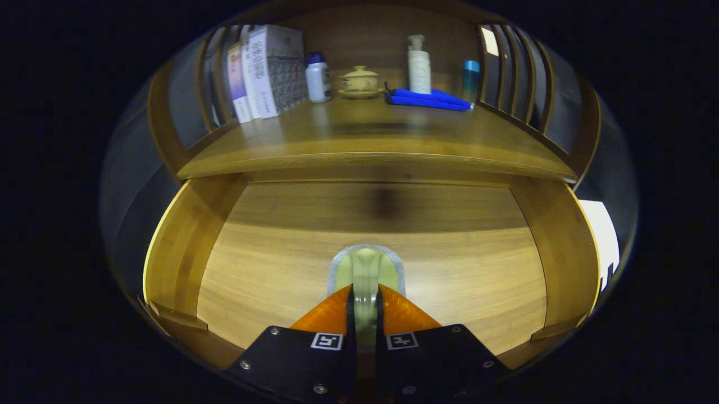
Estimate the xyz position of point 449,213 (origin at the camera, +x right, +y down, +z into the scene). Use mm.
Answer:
(108, 6, 219)

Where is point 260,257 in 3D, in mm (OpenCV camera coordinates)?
(-125, 66, 189)

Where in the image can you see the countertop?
(371, 139)

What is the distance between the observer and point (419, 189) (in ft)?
0.82

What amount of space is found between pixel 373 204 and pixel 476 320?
0.20 metres

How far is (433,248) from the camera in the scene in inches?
7.46

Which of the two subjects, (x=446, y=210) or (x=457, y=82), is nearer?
(x=446, y=210)

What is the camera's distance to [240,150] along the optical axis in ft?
0.54

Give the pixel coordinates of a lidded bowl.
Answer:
(359, 82)

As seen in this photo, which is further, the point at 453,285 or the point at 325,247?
the point at 325,247

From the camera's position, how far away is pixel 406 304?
4.04 inches

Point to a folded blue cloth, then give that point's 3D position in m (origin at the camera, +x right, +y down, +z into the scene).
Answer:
(430, 99), at (0.118, -0.226, 0.259)

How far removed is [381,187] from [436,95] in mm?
246

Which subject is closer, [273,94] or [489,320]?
[489,320]

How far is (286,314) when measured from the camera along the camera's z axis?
0.14 meters

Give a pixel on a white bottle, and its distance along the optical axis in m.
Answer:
(318,79), 0.246 m

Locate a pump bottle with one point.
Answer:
(419,64)

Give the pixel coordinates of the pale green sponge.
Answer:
(366, 272)

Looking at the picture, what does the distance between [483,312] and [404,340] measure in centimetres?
14.1

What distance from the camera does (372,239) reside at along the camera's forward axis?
0.20m

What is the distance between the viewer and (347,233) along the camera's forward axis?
0.21 m

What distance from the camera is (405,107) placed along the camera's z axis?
238 mm

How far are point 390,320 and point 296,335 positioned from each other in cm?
5.2
